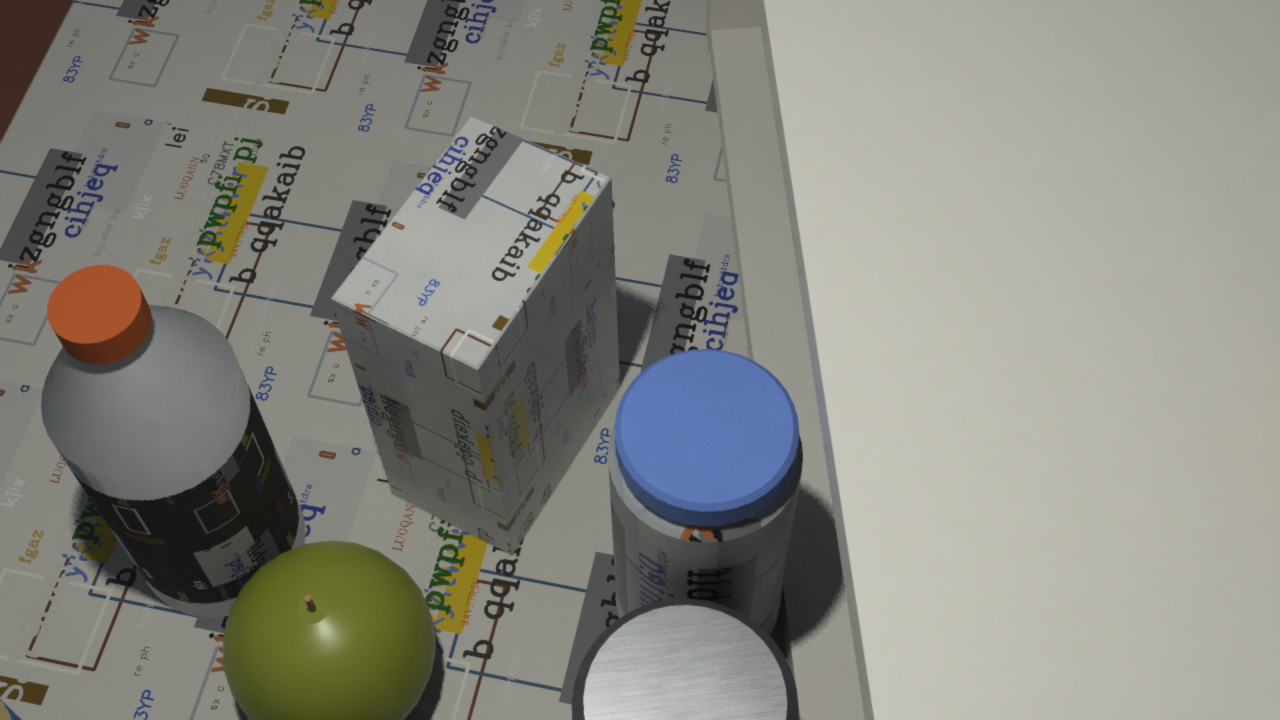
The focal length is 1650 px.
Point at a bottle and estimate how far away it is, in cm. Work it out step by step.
Pixel: (166, 441)
Endpoints: (83, 488), (245, 380)
Span in pixels = √((245 - 83)² + (488 - 380)²) = 195 px
True span ≈ 6.7 cm
Depth = focal length · true span / span in pixels = 1650 · 6.7 / 195 = 56.7 cm
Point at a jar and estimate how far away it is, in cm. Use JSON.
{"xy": [704, 484], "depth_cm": 52.9}
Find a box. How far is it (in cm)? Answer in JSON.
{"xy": [487, 330], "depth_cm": 55.7}
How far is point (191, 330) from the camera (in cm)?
56.9
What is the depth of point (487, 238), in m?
0.577
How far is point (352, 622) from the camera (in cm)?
59.1
